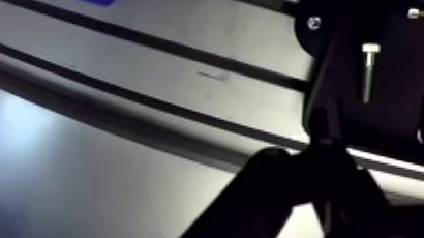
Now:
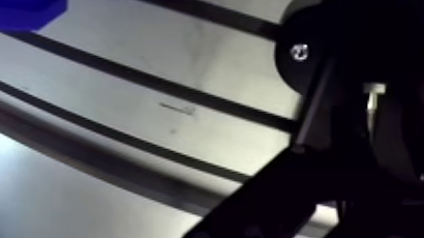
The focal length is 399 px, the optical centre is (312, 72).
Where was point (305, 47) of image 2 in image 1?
[318, 18]
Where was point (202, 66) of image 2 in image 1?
[235, 39]
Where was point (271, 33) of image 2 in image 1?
[291, 10]
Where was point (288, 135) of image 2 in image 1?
[302, 94]
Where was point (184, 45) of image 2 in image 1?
[221, 21]
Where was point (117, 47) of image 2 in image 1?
[163, 25]
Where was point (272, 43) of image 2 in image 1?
[292, 19]
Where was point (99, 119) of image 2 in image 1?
[141, 90]
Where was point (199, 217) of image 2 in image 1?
[226, 173]
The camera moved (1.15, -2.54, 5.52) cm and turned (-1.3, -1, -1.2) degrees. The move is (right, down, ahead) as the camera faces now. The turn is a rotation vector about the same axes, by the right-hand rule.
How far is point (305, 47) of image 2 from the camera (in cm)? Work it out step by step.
Same point in image 1: (318, 18)
Lens distortion: small
With the camera's turn undone = (318, 18) rotated by (1.3, 1, 1.2) degrees = (326, 9)
Parallax in y = 9 - 47 = -38 px
Pixels from centre = 9 - 72 = -63 px
Depth = (focal length * move down - pixels from centre * move ahead) / parallax = (399 * (-2.54) - (-63) * 5.52) / (-38) = (-1013.46 - (-347.76)) / (-38) = -665.7 / (-38) = 17.5 cm
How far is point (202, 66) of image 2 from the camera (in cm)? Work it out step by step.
Same point in image 1: (235, 39)
Lens distortion: small
With the camera's turn undone = (235, 39) rotated by (1.3, 1, 1.2) degrees = (243, 28)
Parallax in x = 243 - 202 = 41 px
Pixels from centre = 243 - 312 = -69 px
Depth = (focal length * move right - pixels from centre * move ahead) / parallax = (399 * 1.15 - (-69) * 5.52) / 41 = (458.85 - (-380.88)) / 41 = 839.73 / 41 = 20.5 cm
